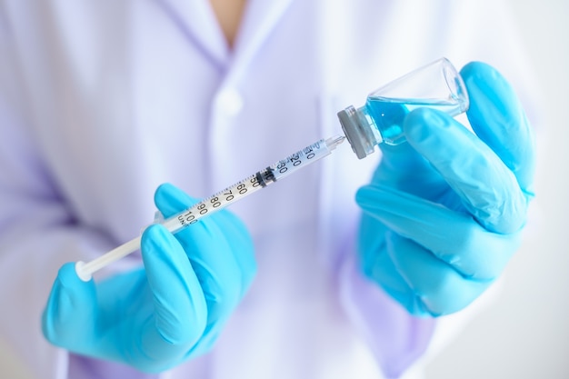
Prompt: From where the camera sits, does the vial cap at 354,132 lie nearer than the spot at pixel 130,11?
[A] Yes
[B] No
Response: A

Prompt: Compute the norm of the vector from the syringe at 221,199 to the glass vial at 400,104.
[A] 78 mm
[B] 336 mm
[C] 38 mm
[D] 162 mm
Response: A

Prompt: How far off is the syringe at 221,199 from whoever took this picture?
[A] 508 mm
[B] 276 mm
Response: B

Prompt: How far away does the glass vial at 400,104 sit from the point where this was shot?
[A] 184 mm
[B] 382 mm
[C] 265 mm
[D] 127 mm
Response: C

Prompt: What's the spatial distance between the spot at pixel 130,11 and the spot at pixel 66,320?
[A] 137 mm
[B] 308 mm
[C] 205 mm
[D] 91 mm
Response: A

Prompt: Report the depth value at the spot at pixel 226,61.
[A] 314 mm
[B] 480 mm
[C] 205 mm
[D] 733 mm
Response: A

